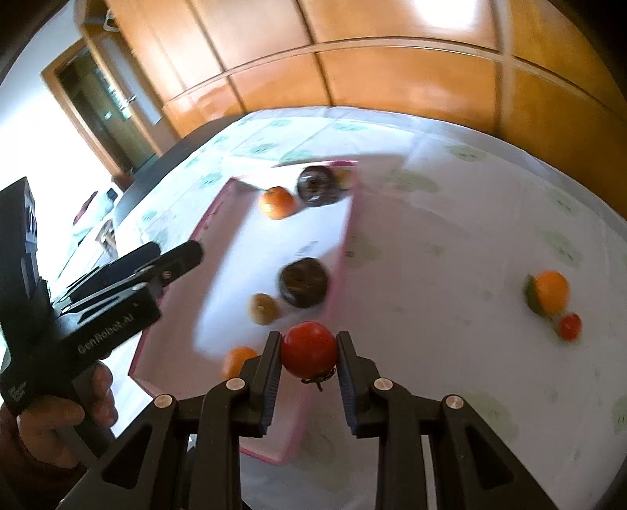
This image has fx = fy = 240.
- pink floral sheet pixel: Pink floral sheet not visible
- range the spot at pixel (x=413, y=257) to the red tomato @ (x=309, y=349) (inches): 5.8
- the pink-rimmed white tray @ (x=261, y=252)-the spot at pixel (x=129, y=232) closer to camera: pink-rimmed white tray @ (x=261, y=252)
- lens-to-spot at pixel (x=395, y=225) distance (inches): 9.0
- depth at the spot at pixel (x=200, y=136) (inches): 25.5
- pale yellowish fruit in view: Yes
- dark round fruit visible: Yes
